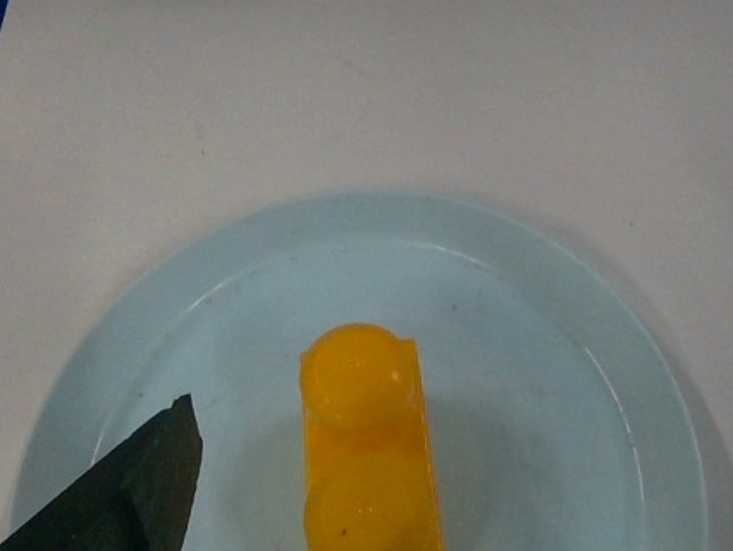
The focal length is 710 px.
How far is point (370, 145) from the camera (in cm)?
27.6
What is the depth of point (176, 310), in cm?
22.6
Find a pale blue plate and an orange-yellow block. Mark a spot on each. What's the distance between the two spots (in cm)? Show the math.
Pale blue plate: at (594, 369), depth ≈ 21.2 cm
Orange-yellow block: at (367, 479), depth ≈ 14.3 cm
Gap across the image ≈ 6.5 cm
Depth gap = 21.2 - 14.3 = 6.9 cm
Straight-line distance = √(gap across the image² + depth gap²) = √(6.5² + 6.9²) = 9.5 cm
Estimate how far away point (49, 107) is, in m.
0.297
